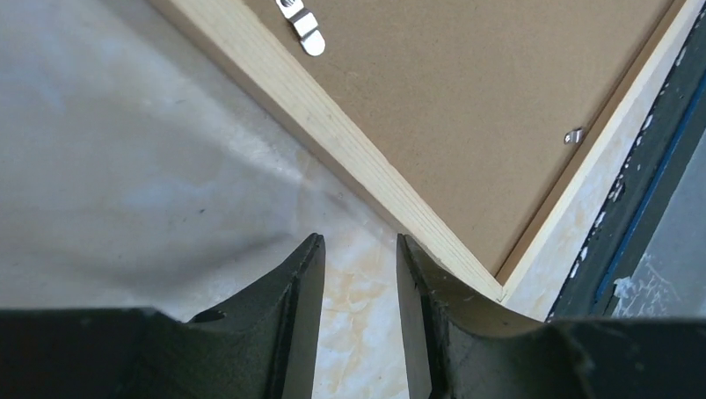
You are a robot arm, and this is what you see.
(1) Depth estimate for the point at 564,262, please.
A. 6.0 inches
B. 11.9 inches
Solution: B. 11.9 inches
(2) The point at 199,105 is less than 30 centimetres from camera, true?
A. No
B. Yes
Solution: B. Yes
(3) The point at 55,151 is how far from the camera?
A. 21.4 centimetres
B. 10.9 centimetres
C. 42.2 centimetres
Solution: B. 10.9 centimetres
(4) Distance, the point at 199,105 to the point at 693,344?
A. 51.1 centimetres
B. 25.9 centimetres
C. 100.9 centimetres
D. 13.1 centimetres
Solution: D. 13.1 centimetres
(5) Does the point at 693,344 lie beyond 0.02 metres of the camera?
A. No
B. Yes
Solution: B. Yes
